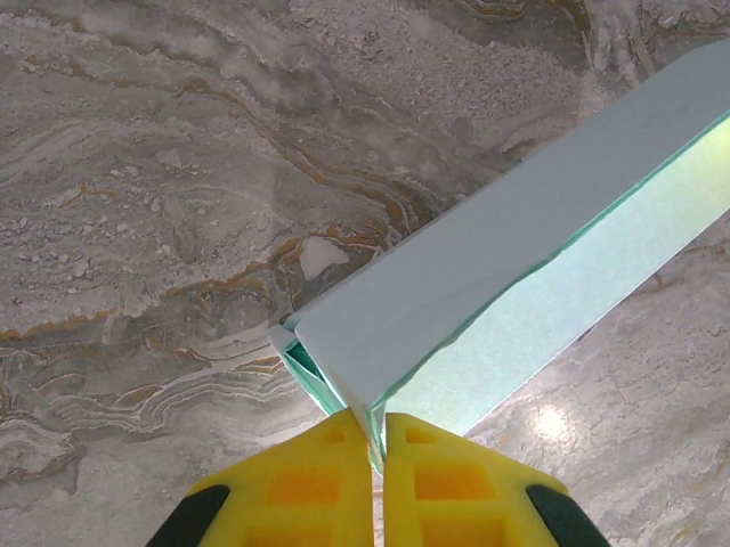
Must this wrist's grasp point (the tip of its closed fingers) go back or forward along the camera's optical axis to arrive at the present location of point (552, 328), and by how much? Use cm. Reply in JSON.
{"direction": "forward", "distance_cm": 3.7}

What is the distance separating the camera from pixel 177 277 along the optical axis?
187mm

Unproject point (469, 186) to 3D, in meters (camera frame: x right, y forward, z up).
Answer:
(0.049, 0.224, 0.044)

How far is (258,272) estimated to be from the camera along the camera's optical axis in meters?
0.20

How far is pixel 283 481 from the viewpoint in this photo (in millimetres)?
70

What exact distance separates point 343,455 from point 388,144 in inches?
6.67

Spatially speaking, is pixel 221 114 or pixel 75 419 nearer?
pixel 75 419

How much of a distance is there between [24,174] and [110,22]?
0.07 m

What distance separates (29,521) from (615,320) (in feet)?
0.92

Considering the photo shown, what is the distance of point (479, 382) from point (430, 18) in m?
0.19

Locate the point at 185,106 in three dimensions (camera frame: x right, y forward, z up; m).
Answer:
(-0.080, 0.191, 0.072)

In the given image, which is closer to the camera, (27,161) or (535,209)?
(535,209)

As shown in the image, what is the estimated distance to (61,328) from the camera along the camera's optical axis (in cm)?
17.5

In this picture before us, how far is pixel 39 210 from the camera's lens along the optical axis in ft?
0.57

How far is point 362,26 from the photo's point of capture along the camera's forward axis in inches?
8.44

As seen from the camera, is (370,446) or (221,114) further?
(221,114)

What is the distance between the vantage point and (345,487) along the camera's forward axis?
2.55 inches

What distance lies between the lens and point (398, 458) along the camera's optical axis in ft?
0.23

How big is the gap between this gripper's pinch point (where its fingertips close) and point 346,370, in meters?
0.02

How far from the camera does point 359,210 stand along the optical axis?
8.23 inches

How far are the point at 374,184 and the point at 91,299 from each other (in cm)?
13.0

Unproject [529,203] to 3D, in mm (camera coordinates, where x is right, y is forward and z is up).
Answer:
(42, 117, 19)

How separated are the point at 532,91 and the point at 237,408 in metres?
0.22

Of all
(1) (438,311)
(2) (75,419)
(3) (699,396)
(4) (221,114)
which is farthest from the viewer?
(3) (699,396)

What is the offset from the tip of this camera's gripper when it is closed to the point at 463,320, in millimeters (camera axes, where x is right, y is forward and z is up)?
(18, 2, 25)

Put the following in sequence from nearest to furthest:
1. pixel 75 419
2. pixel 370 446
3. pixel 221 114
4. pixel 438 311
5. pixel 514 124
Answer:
1. pixel 370 446
2. pixel 438 311
3. pixel 75 419
4. pixel 221 114
5. pixel 514 124

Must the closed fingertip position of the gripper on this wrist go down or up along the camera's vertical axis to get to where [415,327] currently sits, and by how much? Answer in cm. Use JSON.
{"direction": "up", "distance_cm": 2.3}
